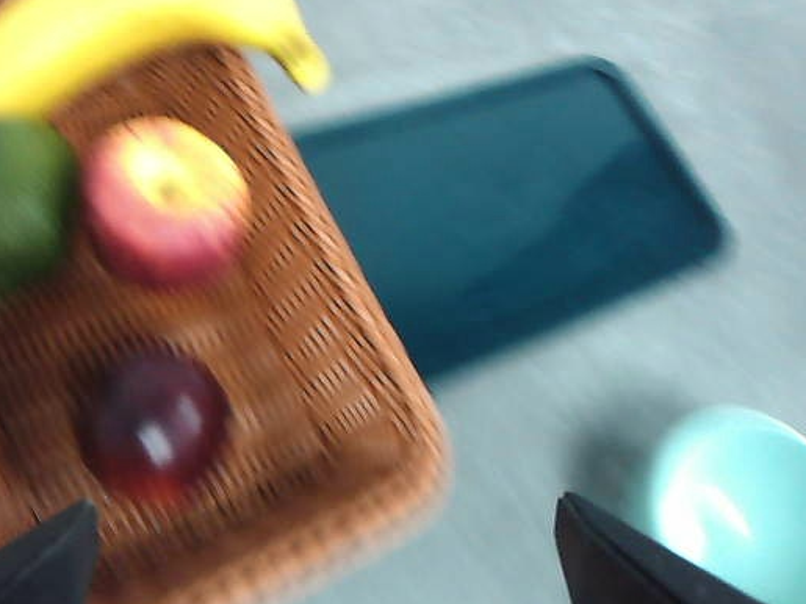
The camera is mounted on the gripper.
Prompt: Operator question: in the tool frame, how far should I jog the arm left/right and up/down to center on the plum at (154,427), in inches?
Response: Move 2.6in left and 2.0in down.

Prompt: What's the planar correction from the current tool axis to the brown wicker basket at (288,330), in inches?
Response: Move 0.8in left and 1.7in down.

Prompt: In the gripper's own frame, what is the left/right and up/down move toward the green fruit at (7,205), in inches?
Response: The gripper should go 5.2in left and 0.9in up.

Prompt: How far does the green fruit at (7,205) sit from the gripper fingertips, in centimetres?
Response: About 23.0cm.

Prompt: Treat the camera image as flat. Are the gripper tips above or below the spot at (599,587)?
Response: The gripper tips appear above the spot at (599,587) in the camera image.

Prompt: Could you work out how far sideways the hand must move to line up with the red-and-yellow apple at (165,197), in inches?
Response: From here, 2.7in left.

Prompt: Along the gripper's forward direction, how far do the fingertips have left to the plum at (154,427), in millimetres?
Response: Approximately 133mm.

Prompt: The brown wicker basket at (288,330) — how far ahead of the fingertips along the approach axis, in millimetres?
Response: 220mm from the fingertips.

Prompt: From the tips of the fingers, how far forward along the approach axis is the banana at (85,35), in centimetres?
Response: 23.9cm in the pointing direction.

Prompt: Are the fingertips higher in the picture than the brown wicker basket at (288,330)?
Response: No.

